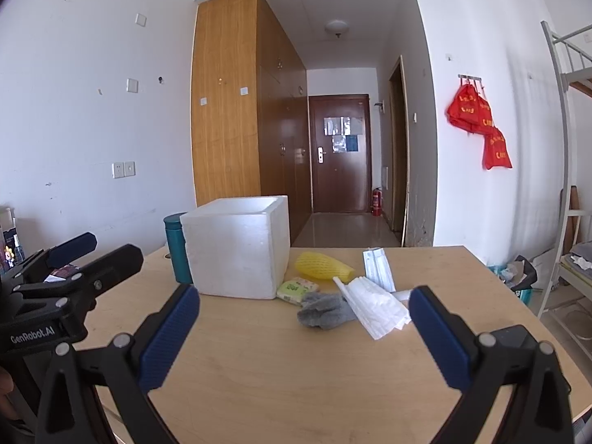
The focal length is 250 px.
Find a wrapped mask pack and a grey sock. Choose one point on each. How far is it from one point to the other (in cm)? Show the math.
Wrapped mask pack: pixel (378, 269), depth ≈ 42.1 cm
Grey sock: pixel (324, 310), depth ≈ 33.7 cm
Offset in the image plane ≈ 10.9 cm
Depth offset = 42.1 − 33.7 = 8.4 cm
Distance = √(offset in the image plane² + depth offset²) = √(10.9² + 8.4²) = 13.8 cm
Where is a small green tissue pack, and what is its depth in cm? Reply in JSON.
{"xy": [297, 290], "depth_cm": 42.0}
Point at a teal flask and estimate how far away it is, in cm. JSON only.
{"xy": [177, 247], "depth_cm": 47.3}
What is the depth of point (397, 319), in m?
0.32
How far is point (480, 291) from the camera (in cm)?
37.6
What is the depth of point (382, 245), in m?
2.67
